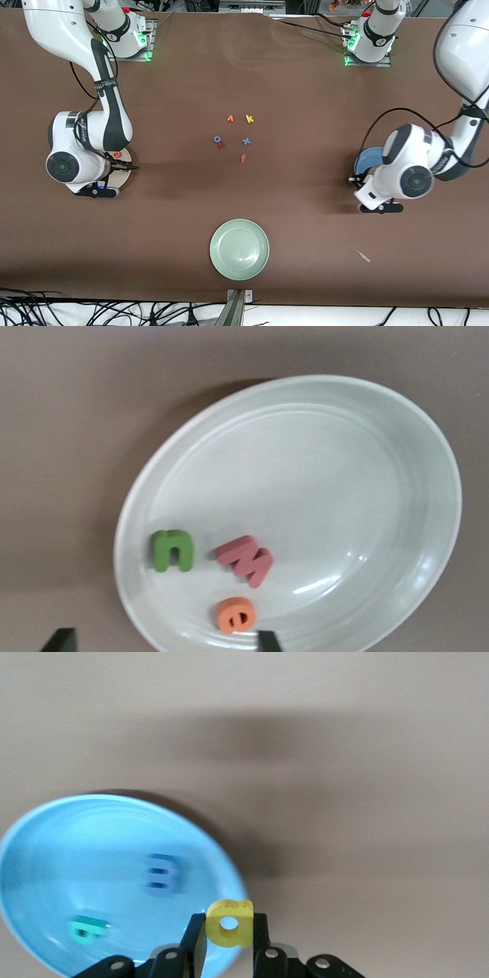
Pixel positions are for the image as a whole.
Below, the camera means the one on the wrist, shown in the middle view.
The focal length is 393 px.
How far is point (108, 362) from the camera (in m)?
0.19
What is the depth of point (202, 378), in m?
0.20
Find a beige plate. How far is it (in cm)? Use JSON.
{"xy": [375, 442], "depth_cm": 21.4}
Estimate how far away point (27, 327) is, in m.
0.18
